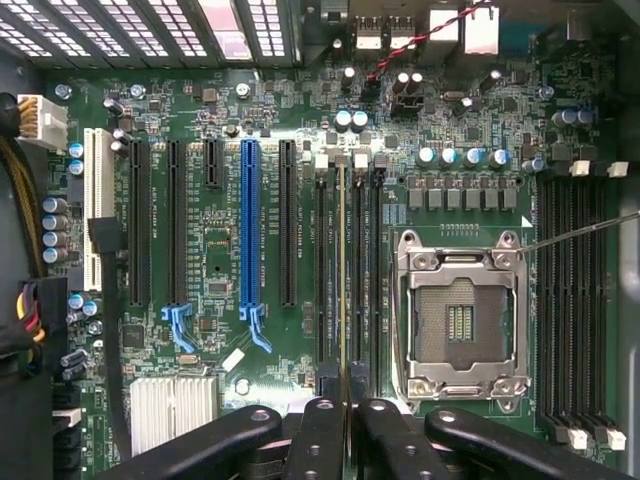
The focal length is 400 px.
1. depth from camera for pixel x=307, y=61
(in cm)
22.0
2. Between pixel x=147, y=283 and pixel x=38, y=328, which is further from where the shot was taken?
pixel x=147, y=283
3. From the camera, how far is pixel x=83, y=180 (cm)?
21.5
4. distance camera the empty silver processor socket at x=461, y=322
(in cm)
21.9
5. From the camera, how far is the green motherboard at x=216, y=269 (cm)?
21.9
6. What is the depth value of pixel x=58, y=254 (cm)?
21.2
